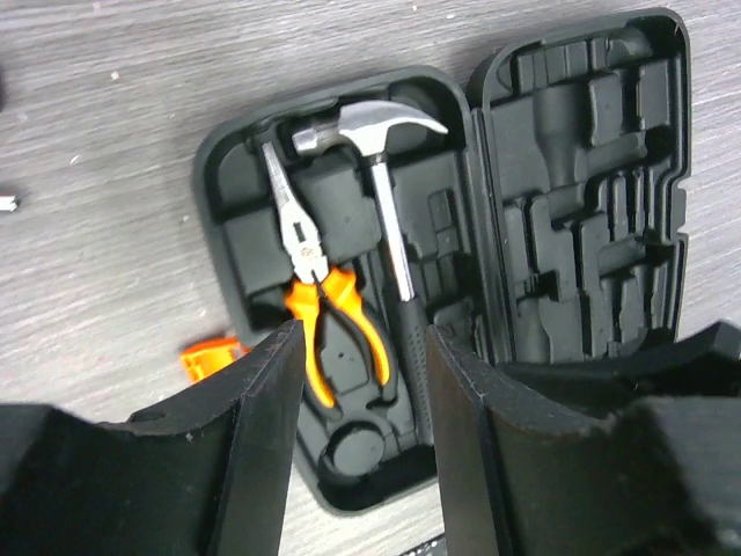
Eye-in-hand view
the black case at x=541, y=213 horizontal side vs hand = right
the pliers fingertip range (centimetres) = 9.9
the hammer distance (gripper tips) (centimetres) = 11.2
